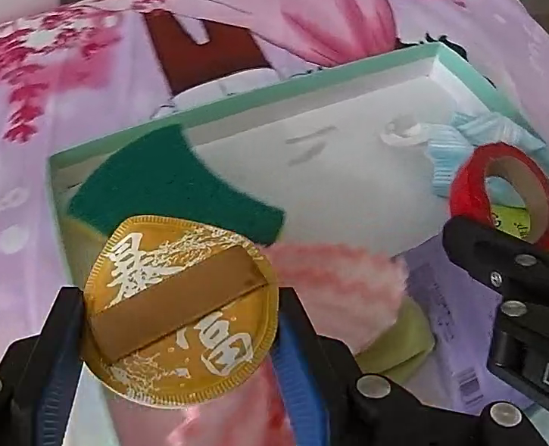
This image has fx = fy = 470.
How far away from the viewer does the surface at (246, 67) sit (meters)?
0.333 m

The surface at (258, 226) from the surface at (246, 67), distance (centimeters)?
17.0 cm

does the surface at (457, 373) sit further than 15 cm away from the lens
Yes

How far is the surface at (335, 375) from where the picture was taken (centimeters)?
8.6 cm

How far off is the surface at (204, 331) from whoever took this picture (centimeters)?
10.7 cm

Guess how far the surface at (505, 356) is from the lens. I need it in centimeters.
10.5 cm

